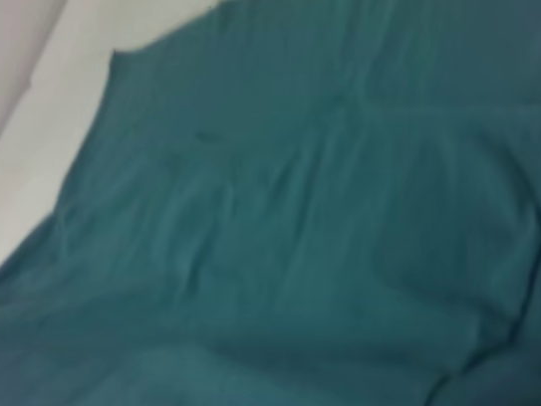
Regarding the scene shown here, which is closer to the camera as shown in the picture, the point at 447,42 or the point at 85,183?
the point at 447,42

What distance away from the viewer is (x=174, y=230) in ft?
1.507

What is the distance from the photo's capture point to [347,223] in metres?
0.342

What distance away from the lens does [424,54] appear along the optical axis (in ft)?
1.180

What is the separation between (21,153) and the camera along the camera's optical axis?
2.686 ft

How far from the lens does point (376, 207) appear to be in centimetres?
33.2

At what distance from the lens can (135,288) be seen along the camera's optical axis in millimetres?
458

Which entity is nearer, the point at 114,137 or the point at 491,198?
the point at 491,198

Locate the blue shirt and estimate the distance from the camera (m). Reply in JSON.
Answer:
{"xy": [306, 225], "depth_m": 0.365}

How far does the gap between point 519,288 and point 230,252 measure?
0.652ft

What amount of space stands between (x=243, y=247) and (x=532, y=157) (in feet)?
0.619

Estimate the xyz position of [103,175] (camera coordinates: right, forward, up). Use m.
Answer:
(-0.164, 0.597, 0.027)

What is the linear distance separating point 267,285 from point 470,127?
14.7 cm

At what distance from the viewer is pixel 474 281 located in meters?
0.270

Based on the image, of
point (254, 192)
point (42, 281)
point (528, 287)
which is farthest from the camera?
point (42, 281)

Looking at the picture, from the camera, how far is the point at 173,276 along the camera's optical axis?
1.420ft

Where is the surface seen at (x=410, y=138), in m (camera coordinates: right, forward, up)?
(0.078, 0.337, 0.036)

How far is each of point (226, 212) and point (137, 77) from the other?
0.284 metres
